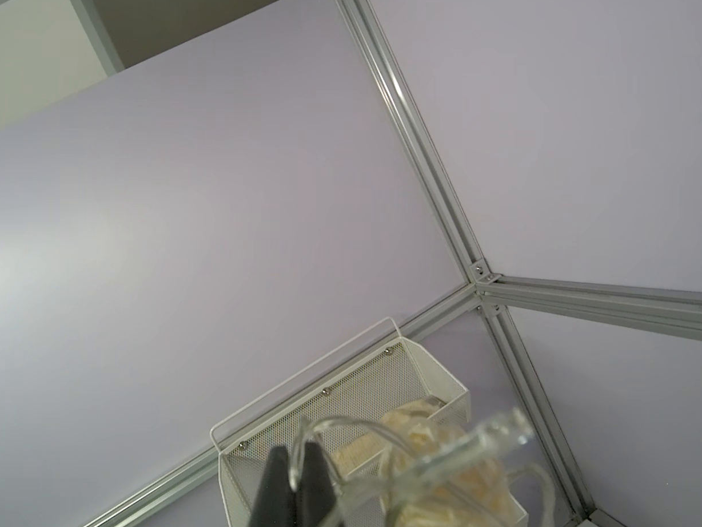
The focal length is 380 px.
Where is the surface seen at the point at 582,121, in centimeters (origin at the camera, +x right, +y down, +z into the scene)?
(22.3, -13.2, 41.4)

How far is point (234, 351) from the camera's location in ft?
1.85

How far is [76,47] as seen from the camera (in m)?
0.60

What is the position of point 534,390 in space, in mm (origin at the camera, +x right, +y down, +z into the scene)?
(293, 193, 699)

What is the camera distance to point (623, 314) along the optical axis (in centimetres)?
46.9

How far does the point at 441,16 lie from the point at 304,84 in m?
0.21

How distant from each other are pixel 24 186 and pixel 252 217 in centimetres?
31.9

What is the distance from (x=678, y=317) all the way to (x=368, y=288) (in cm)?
35.0

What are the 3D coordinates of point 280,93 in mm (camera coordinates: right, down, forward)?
(-112, -246, 577)

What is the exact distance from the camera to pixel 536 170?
49.1cm

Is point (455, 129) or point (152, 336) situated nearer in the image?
point (152, 336)

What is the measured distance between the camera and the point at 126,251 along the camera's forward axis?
20.09 inches

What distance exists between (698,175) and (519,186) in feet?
0.60

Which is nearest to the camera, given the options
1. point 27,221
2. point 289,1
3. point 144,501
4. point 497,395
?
point 27,221

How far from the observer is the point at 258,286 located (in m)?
0.57

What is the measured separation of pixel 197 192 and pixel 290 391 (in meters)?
0.31

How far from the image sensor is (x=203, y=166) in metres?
0.54

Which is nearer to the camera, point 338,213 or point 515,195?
point 515,195

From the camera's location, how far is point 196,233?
21.31 inches

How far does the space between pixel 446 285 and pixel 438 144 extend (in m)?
0.21

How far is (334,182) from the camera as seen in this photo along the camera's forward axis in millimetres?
608

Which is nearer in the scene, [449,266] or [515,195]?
[515,195]

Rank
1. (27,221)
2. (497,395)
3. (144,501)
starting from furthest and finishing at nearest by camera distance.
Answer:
(497,395) > (144,501) > (27,221)
